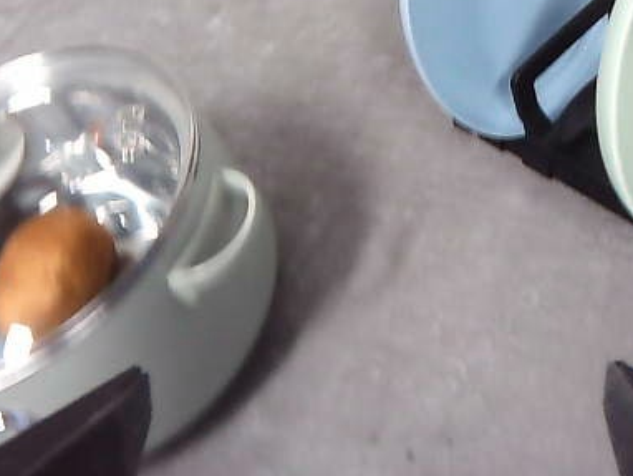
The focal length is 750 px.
What's the distance to the potato from the camera position, in inches? Round it. Leave out the unit. -> 18
